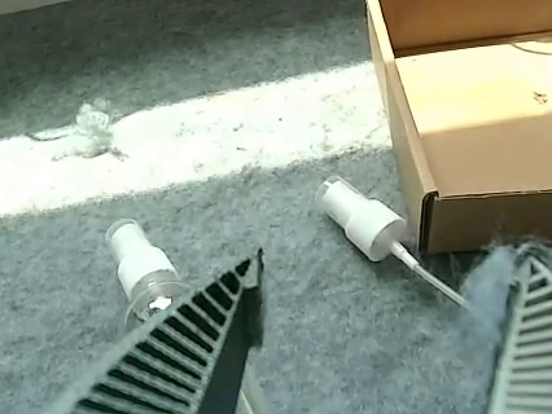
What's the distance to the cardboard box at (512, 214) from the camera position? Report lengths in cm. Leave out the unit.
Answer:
23.6
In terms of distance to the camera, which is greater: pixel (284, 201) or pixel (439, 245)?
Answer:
pixel (284, 201)
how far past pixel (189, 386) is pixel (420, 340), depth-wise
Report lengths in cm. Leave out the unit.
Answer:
14.1
